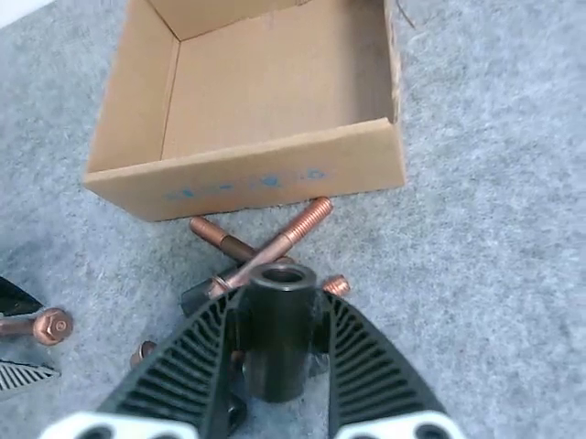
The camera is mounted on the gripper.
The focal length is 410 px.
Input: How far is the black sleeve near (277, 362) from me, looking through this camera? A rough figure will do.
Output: ~12 centimeters
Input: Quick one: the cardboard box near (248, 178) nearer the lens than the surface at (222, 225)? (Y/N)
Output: Y
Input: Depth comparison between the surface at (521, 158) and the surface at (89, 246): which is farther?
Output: The surface at (89, 246)
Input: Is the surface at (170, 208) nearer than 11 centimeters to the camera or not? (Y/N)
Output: N
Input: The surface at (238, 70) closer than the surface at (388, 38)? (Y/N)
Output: N
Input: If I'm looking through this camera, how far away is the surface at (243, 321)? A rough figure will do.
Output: ~12 centimeters
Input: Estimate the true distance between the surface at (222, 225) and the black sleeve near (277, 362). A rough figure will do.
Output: ~13 centimeters
